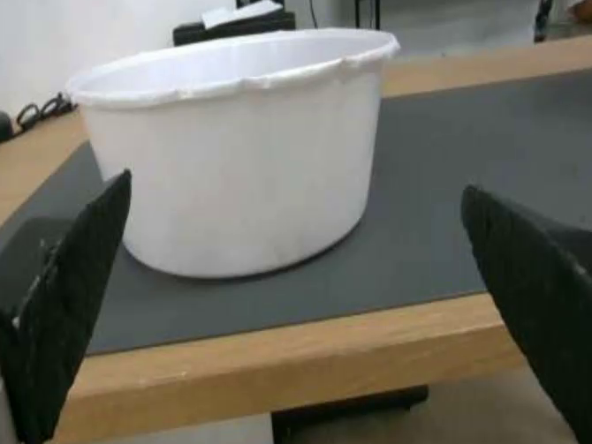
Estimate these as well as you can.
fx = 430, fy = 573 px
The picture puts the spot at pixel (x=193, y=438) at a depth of 104.8 cm.
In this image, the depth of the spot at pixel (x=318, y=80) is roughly 22.5 cm.
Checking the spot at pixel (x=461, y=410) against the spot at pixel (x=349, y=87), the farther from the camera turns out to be the spot at pixel (x=461, y=410).
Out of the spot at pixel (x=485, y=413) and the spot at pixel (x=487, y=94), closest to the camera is the spot at pixel (x=487, y=94).
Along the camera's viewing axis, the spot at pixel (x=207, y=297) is 25.3 cm out.
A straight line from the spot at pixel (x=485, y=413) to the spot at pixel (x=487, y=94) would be 87.7 cm long.
